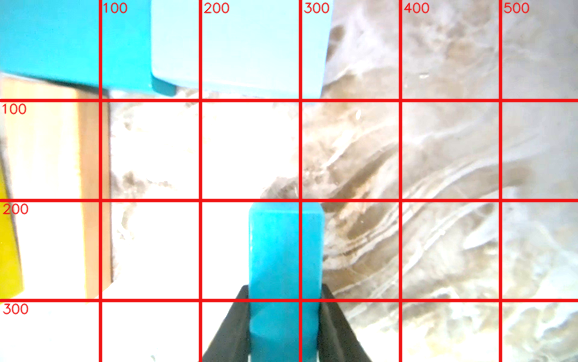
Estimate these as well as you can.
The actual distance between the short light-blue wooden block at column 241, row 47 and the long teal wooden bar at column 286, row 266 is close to 0.075 metres.
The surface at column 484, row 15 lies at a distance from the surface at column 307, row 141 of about 0.078 metres.
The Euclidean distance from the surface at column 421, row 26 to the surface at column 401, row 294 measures 0.107 metres.
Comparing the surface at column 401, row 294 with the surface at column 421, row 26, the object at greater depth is the surface at column 401, row 294.
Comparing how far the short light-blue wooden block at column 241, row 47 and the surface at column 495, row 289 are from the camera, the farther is the surface at column 495, row 289.
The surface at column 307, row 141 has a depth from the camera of 0.087 metres.
